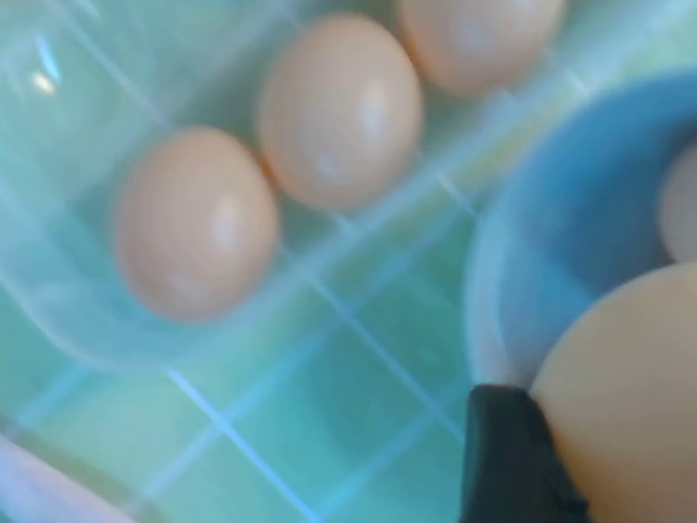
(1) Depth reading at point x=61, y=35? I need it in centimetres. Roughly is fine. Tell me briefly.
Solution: Point x=61, y=35 lies at roughly 27 cm from the camera.
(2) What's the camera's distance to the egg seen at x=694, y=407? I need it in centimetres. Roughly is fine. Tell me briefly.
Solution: The range from the camera to the egg seen at x=694, y=407 is 10 cm.
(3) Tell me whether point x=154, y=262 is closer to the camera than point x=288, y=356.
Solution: yes
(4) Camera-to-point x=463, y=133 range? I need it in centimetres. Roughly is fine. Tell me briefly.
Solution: Point x=463, y=133 lies at roughly 27 cm from the camera.
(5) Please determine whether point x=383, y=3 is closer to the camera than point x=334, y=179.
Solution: no
